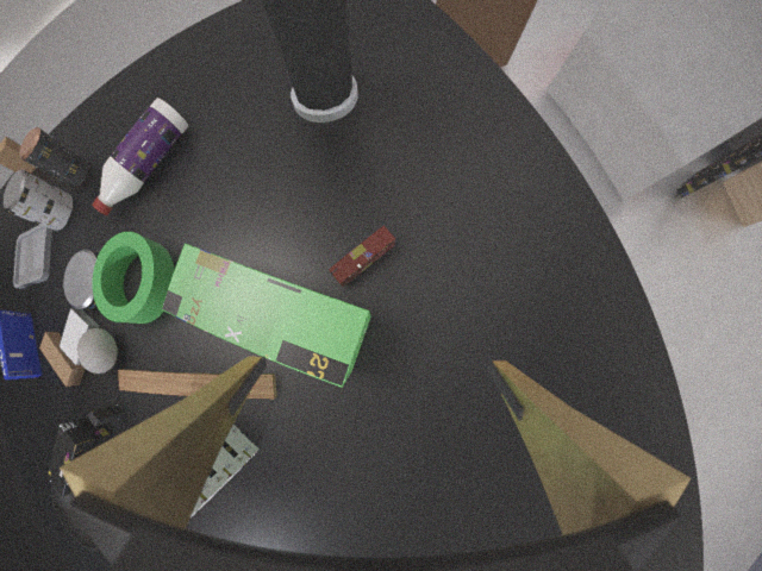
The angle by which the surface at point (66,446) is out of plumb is 90 deg.
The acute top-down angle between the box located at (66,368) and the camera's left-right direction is 33 deg.
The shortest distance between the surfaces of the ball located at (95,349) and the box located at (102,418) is 4.6 centimeters.
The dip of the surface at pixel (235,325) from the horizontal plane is 0 deg.
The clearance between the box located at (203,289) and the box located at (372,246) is 2.0 centimeters.
